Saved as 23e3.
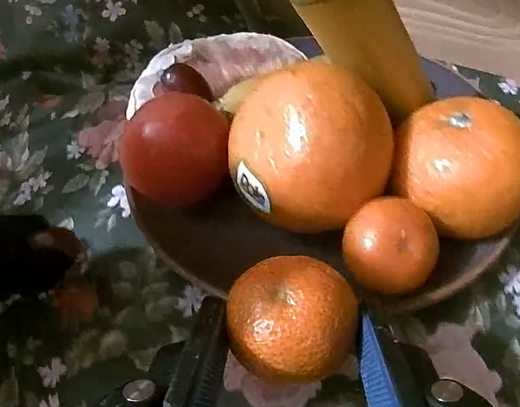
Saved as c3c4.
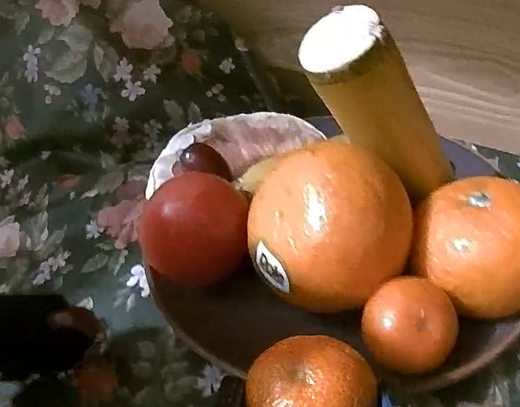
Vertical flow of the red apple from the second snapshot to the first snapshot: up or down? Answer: up
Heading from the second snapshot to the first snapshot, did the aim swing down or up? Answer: down
